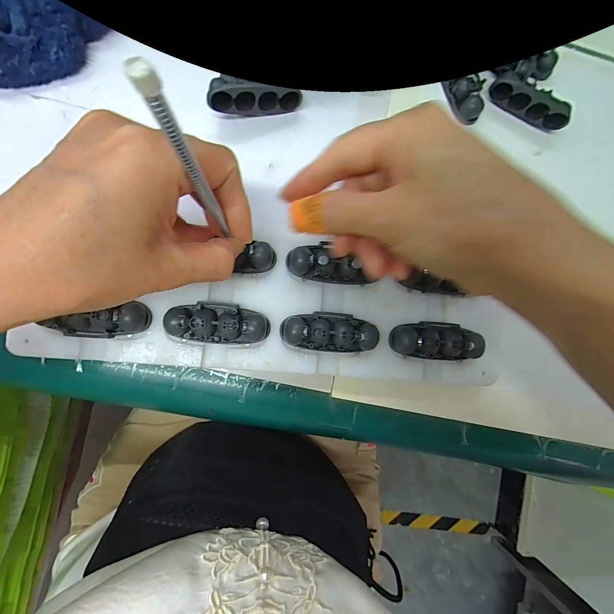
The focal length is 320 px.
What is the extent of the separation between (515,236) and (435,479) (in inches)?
48.59

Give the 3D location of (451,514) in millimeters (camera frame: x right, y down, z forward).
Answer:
(500, 720, 1096)

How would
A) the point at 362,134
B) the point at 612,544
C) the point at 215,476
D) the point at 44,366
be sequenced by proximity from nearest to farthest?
the point at 362,134 < the point at 44,366 < the point at 215,476 < the point at 612,544

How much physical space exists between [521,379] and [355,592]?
0.183 m

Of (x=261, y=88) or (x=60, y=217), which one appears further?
(x=261, y=88)

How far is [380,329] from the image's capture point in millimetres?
215

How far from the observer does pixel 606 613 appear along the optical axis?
0.762 metres

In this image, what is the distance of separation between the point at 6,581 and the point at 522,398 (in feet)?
1.987

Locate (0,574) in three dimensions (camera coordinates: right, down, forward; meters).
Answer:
(-0.357, 0.311, 0.368)

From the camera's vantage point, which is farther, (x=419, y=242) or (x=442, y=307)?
(x=442, y=307)

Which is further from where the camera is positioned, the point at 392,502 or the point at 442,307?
the point at 392,502

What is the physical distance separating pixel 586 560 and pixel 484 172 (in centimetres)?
119.8

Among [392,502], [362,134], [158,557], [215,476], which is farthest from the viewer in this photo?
[392,502]

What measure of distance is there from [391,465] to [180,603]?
1.043 m

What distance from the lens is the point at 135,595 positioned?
0.169 metres

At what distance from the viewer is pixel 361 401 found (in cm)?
22.9

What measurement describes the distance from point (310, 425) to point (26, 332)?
191 mm

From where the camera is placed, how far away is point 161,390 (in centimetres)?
21.6

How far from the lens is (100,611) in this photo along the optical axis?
15.8 centimetres

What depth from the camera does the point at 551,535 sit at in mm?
914

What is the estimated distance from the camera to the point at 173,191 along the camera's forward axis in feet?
0.399

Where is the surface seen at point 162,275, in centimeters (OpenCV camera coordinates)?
(-6.4, -1.4, 13.9)

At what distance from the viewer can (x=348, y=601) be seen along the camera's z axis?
0.608 feet
